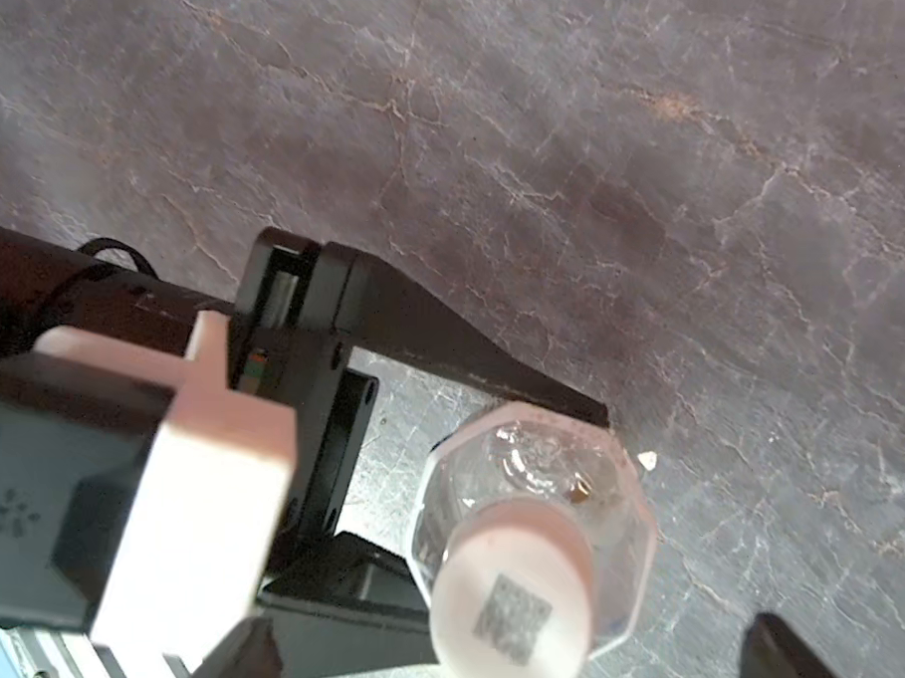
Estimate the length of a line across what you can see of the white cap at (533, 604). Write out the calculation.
Actual size ≈ 2.8 cm
Opposite edges: (430, 604), (591, 604)
Apparent size = 591 - 430 = 161 px
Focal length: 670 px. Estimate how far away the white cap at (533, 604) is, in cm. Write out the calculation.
Distance from the camera = focal length · actual size / apparent size = 670 · 2.8 / 161 = 11.7 cm
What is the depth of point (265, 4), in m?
0.396
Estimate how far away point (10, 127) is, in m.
0.412
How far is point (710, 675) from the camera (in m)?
0.311
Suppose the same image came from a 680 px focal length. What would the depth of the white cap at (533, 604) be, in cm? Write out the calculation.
Distance from the camera = focal length · actual size / apparent size = 680 · 2.8 / 161 = 11.8 cm
